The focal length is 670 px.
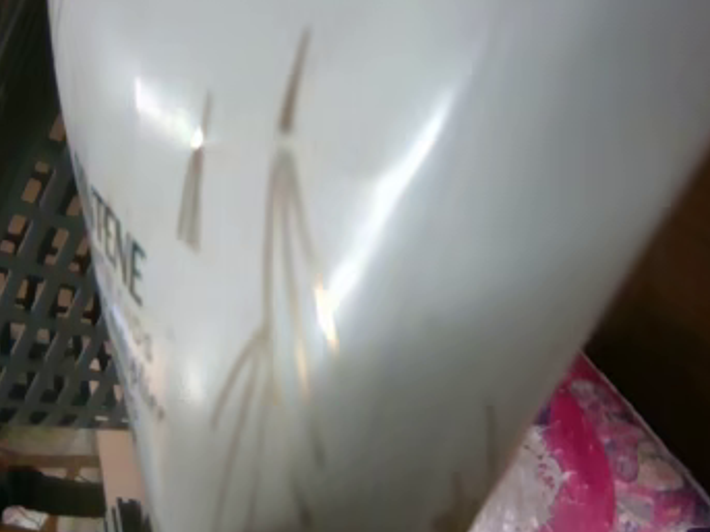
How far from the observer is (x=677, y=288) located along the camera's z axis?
32.8 cm

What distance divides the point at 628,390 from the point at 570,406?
5.9 cm

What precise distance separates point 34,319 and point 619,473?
0.343m

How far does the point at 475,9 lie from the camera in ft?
0.206

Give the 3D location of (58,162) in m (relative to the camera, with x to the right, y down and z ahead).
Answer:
(-0.172, -0.060, 0.371)

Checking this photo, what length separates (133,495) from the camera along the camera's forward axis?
0.675 m

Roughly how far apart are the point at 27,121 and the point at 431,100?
13.54 inches

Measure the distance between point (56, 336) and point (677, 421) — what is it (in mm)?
358

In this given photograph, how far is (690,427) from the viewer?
1.000 ft

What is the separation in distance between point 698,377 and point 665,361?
1.6cm

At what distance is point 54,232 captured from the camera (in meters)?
0.403

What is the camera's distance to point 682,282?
1.072 ft

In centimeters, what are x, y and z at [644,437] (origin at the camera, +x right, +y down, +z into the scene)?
(10.8, 6.5, 27.1)

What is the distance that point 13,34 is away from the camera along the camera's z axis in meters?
0.323

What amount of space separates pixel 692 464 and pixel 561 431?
63 millimetres

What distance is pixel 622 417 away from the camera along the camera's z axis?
0.913 ft

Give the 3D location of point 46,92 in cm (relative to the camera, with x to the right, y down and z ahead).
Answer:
(-16.7, -9.4, 34.3)

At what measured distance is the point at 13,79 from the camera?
33.0 cm
